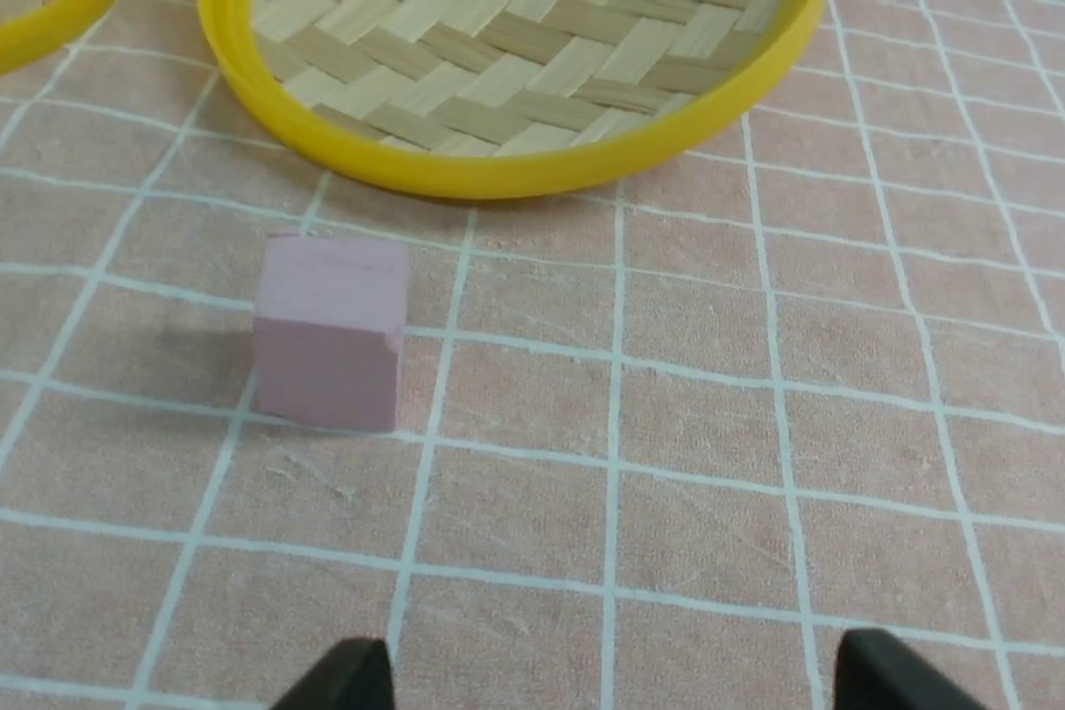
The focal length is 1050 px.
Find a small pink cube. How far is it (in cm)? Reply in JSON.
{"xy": [331, 287], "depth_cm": 25.5}
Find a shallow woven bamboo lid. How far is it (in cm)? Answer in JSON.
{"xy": [450, 77], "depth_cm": 37.3}
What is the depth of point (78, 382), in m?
0.27
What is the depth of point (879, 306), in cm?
34.0
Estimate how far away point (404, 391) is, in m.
0.28
